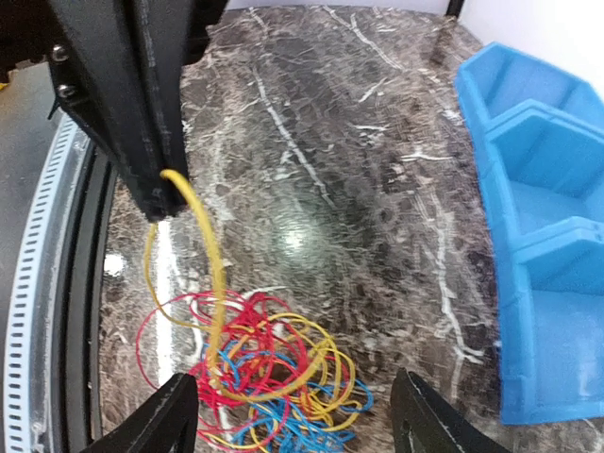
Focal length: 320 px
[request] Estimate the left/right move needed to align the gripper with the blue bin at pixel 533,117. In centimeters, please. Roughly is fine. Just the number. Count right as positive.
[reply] 26
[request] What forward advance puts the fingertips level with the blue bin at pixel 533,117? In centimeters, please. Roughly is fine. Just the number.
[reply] 23
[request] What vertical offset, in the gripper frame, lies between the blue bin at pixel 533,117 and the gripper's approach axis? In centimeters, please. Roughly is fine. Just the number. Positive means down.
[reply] -8
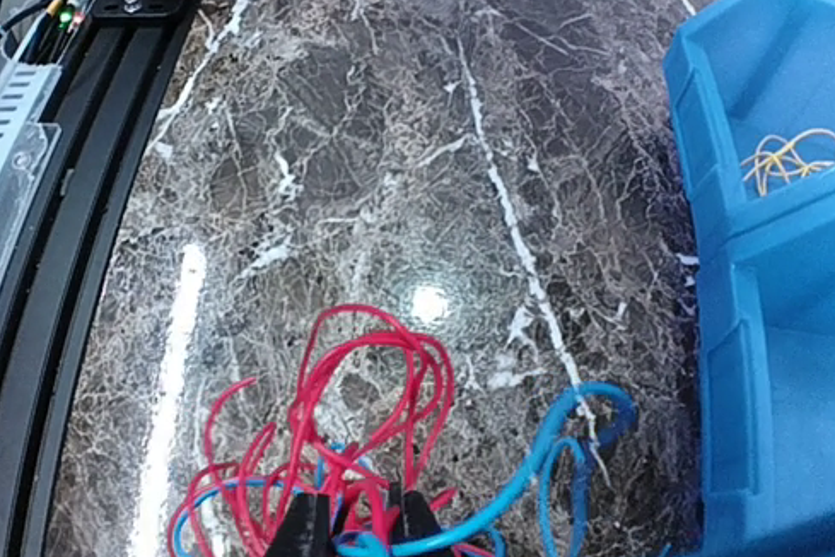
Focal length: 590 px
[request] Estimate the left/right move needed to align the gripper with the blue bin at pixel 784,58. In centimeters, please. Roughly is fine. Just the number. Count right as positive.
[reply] 27
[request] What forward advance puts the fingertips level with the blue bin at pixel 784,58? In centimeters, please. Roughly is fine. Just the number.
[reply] 24
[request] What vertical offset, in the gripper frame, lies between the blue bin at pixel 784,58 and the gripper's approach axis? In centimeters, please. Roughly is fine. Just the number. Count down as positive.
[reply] -5
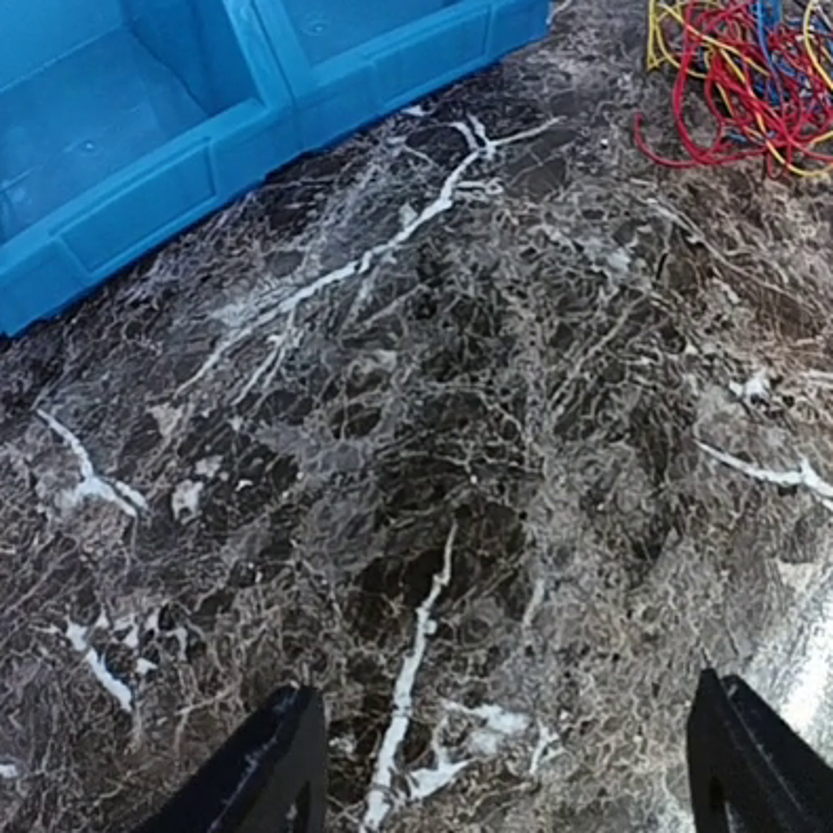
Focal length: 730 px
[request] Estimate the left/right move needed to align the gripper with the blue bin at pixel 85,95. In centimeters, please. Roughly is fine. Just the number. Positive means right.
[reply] -24
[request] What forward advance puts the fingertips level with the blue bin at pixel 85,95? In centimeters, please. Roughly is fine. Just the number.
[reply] 32
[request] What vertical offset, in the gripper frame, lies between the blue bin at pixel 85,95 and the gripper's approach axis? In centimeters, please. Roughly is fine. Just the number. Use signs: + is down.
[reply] -7
